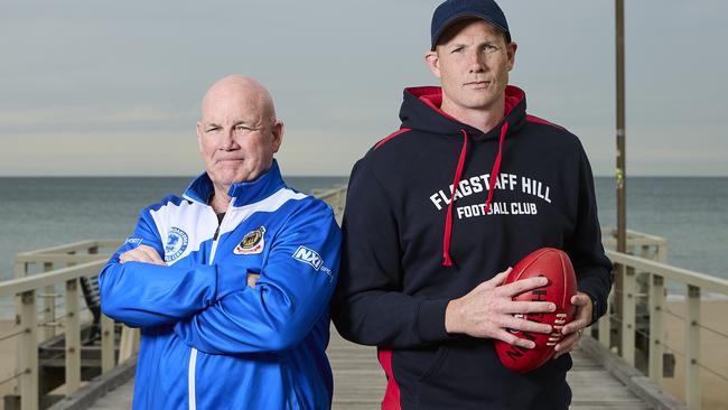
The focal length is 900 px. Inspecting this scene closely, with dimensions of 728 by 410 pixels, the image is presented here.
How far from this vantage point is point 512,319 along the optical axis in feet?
6.33

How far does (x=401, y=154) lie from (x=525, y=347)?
55cm

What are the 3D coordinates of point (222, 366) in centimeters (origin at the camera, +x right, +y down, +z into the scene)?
(-34, 39, 216)

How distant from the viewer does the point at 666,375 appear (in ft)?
29.6

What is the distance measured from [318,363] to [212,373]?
0.98 ft

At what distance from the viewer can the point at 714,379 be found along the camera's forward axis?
1195cm

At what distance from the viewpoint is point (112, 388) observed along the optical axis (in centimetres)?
557

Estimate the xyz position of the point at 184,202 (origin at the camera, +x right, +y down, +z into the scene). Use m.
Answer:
(-0.48, -0.01, 2.38)

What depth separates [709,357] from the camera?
46.6ft

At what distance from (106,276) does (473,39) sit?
1.07 m

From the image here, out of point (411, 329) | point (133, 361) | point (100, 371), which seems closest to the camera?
point (411, 329)

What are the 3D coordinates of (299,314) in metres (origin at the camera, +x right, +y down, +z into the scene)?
(-0.15, 0.26, 2.12)

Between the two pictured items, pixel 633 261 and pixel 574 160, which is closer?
pixel 574 160

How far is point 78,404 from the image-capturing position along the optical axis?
197 inches

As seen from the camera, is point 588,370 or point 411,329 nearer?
point 411,329

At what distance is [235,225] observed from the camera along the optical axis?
2258 mm

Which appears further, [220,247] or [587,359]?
[587,359]

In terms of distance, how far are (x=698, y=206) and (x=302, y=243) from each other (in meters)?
82.2

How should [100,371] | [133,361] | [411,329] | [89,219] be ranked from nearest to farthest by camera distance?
[411,329] < [133,361] < [100,371] < [89,219]

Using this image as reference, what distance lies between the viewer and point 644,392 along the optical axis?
5.38 m

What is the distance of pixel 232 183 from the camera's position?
2271mm

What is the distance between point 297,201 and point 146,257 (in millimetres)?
404

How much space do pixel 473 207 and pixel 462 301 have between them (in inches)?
9.4
